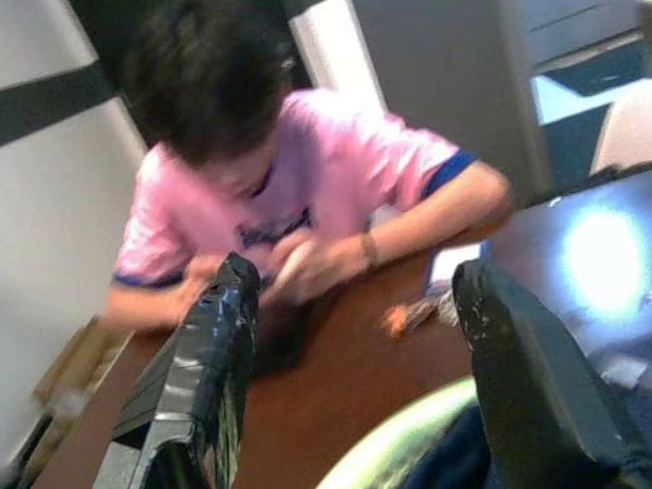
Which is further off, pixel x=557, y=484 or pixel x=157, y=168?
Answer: Pixel x=157, y=168
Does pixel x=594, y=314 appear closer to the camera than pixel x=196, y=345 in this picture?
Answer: No
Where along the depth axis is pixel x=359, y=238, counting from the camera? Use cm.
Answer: Approx. 60.1cm
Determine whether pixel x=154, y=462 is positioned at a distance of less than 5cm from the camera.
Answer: No
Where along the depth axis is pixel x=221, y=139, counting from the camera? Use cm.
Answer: Approx. 48.4cm
